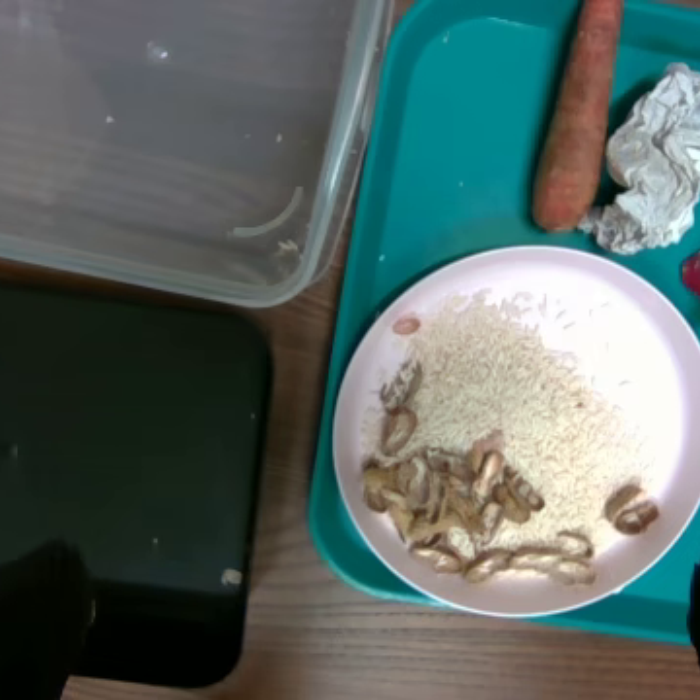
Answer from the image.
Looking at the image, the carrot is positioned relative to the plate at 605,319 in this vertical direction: up.
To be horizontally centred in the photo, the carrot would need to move left.
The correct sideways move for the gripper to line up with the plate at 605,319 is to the right.
